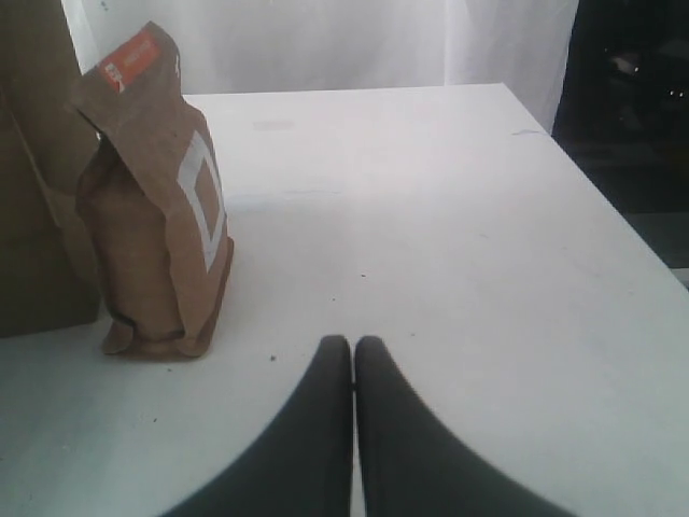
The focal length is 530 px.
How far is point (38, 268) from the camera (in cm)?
33.6
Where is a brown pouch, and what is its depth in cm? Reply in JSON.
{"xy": [149, 194], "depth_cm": 27.2}
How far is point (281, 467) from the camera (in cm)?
6.8
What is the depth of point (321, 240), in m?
0.442
